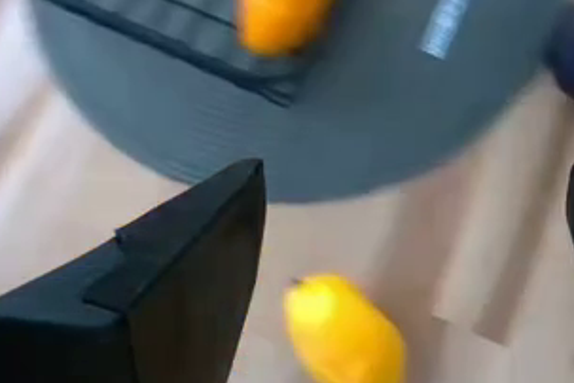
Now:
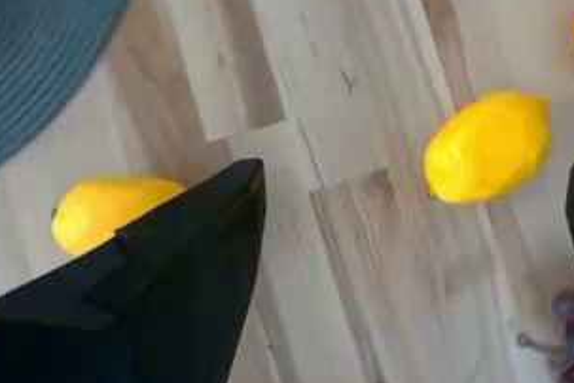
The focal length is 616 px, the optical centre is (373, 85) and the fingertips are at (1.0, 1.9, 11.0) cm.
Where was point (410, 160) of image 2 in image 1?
out of view
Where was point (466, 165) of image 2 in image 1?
out of view
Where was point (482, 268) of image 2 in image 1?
out of view
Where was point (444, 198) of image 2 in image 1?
out of view
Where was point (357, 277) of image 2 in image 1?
out of view
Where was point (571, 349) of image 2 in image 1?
out of view
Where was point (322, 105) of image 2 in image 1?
[543, 358]
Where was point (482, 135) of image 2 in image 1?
out of view
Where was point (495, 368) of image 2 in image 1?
out of view
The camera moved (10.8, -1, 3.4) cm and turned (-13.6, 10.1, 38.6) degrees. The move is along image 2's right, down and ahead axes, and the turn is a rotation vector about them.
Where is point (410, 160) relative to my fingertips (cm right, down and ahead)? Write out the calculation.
Match in image 1: out of view, so can't triangulate
Depth by eye ≈ 32.8 cm
Right of the camera = (x − centre x) × depth ÷ focal length = (410 − 373) × 32.8 ÷ 616 = 2.0 cm
Down from the camera = (y − centre y) × depth ÷ focal length = (160 − 85) × 32.8 ÷ 616 = 4.0 cm
Offset = (right, down, depth) − fingertips = (2.0, 4.0, 32.8) − (1.0, 1.9, 11.0) = (1.0, 2.1, 21.8) cm
Between the fingers? no
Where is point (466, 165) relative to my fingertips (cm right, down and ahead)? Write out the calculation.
Match in image 1: out of view, so can't triangulate
Depth by eye ≈ 28.5 cm
Right of the camera = (x − centre x) × depth ÷ focal length = (466 − 373) × 28.5 ÷ 616 = 4.3 cm
Down from the camera = (y − centre y) × depth ÷ focal length = (165 − 85) × 28.5 ÷ 616 = 3.7 cm
Offset = (right, down, depth) − fingertips = (4.3, 3.7, 28.5) − (1.0, 1.9, 11.0) = (3.3, 1.8, 17.5) cm
Between the fingers? no
